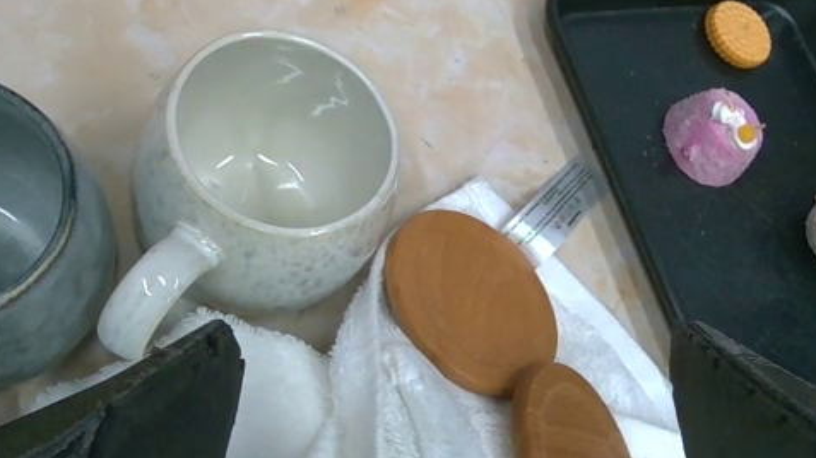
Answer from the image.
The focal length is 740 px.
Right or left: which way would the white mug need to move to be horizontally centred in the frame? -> Right.
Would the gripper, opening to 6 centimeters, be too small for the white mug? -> Yes.
